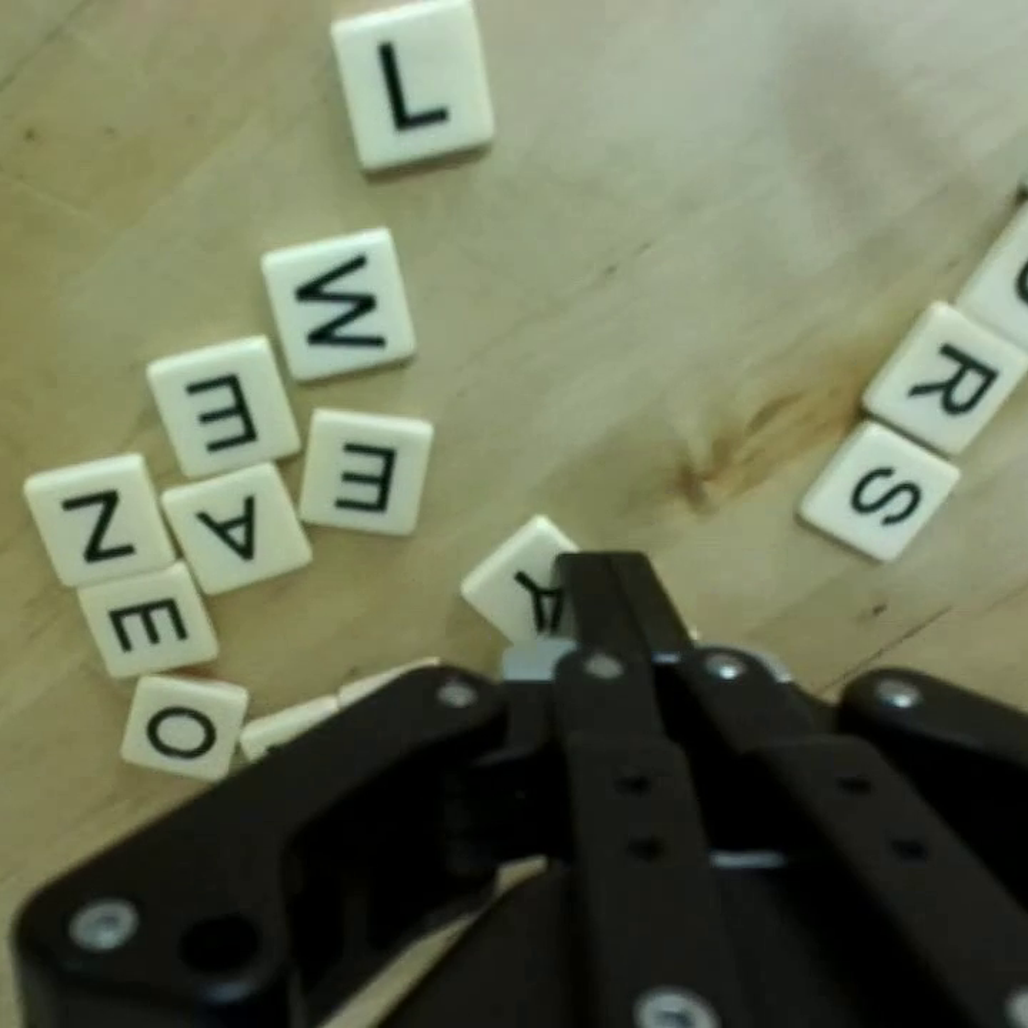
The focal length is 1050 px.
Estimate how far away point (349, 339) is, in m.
0.152
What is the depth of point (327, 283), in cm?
14.8
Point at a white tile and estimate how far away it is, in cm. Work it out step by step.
Pixel: (409, 47)
Opposite edges: (346, 98), (483, 66)
Apparent size = √((483 − 346)² + (98 − 66)²) = 141 px
Actual size ≈ 1.9 cm
Depth = focal length × actual size / apparent size = 1050 × 1.9 / 141 = 14.1 cm
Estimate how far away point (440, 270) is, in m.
0.153
